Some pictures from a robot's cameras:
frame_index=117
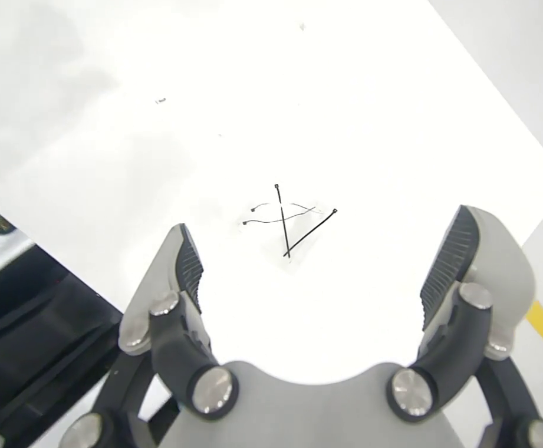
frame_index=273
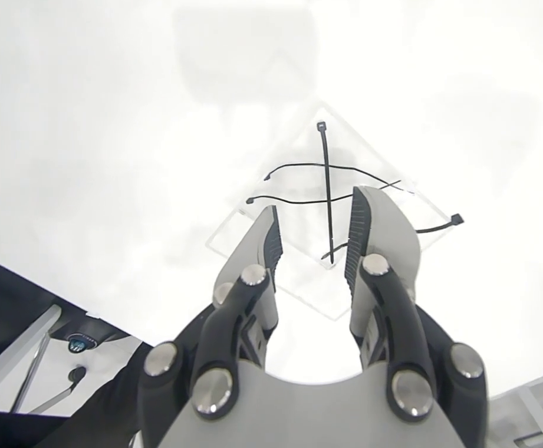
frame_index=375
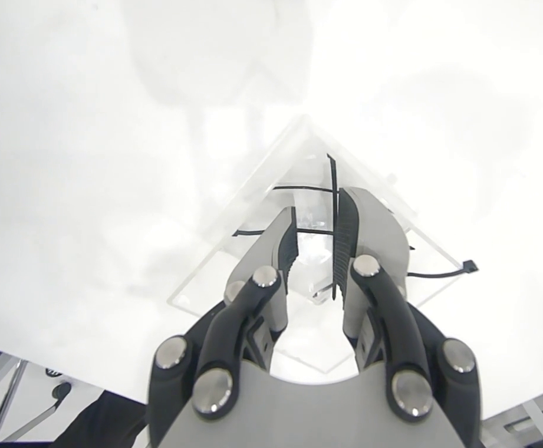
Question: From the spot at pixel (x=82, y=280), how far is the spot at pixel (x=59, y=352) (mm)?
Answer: 75

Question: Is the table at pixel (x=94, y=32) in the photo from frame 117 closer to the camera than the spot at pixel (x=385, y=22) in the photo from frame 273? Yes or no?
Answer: no

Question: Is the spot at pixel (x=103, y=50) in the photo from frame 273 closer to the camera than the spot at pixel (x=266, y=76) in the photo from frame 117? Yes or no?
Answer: yes

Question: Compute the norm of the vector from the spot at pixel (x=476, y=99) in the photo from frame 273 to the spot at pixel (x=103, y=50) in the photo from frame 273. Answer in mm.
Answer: 197

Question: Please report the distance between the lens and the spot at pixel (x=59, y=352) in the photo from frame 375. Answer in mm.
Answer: 218

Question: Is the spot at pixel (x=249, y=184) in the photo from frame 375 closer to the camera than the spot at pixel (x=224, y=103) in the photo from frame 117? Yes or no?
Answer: yes

